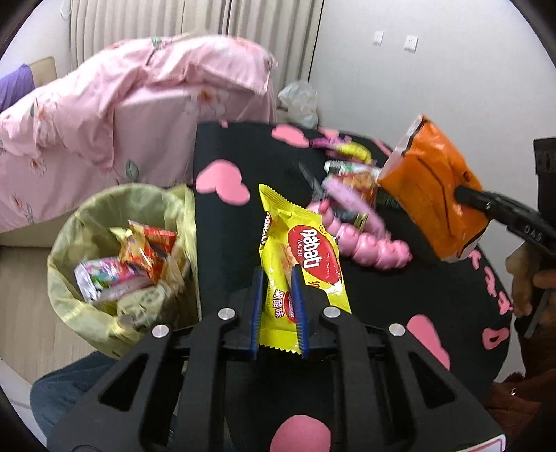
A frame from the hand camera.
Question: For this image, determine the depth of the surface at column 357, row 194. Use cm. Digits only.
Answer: 23.7

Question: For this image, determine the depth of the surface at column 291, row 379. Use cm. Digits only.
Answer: 12.2

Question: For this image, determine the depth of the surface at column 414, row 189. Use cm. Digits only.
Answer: 18.7

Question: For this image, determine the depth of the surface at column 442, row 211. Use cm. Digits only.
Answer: 16.8

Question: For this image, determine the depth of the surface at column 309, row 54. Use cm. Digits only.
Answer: 165.8

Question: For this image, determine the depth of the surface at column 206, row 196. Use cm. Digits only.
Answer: 23.1

